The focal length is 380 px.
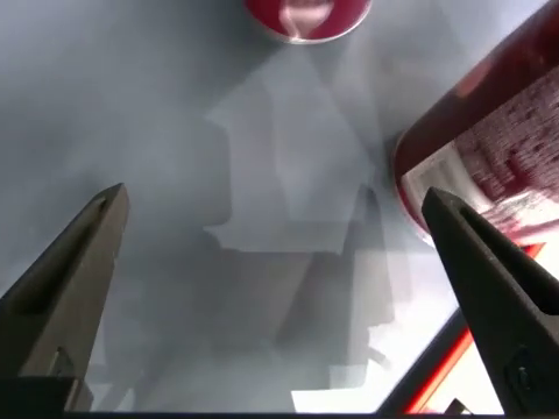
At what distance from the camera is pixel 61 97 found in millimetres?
168

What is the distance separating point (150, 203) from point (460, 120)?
0.118 m

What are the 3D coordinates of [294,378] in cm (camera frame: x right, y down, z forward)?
(0.5, 6.5, 14.6)

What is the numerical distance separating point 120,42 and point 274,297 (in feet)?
0.459

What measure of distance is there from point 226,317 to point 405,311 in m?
0.073

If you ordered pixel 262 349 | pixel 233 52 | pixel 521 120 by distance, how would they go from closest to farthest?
pixel 521 120, pixel 262 349, pixel 233 52

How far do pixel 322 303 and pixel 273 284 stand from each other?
21mm

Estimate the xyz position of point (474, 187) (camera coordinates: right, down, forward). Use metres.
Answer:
(0.060, -0.007, 0.122)

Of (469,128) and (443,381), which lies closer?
(469,128)

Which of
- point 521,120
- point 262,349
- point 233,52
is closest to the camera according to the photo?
point 521,120

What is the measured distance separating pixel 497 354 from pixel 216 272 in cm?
9.9

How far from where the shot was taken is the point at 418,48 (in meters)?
0.194

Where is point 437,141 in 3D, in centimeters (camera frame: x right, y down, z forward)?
(5.2, -2.3, 13.2)

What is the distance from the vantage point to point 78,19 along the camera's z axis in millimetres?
180

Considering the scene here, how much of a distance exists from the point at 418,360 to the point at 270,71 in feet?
0.464

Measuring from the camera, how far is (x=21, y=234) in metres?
0.149

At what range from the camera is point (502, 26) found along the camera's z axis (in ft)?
0.667

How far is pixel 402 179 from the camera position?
0.516ft

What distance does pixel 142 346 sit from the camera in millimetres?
143

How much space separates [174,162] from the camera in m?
0.165

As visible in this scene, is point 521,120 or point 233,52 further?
point 233,52

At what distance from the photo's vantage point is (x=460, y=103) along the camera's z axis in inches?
4.73
